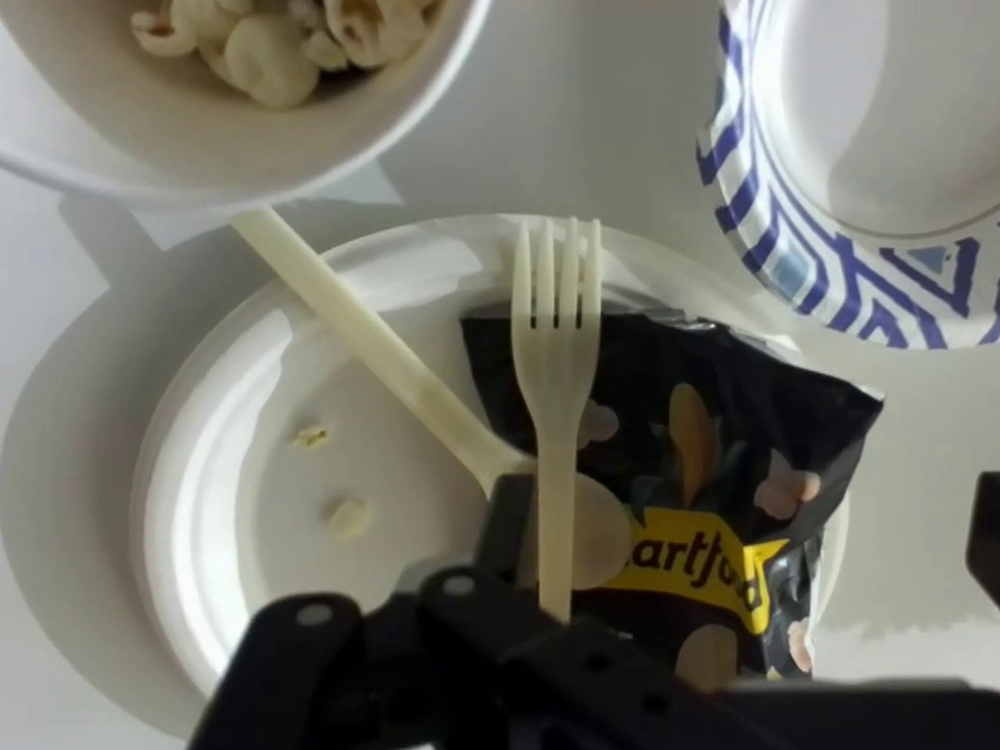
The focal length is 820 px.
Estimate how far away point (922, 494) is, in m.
0.295
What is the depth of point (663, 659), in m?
0.253
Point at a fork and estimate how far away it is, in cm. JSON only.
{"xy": [555, 293], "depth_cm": 22.5}
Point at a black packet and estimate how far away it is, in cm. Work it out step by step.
Location: (723, 430)
Edge pixels: (580, 469), (823, 536)
Apparent size = √((823 − 580)² + (536 − 469)²) = 252 px
True size ≈ 7.3 cm
Distance = focal length × true size ÷ apparent size = 820 × 7.3 ÷ 252 = 23.8 cm
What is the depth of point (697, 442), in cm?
22.8
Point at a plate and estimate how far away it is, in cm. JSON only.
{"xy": [960, 151], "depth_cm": 24.0}
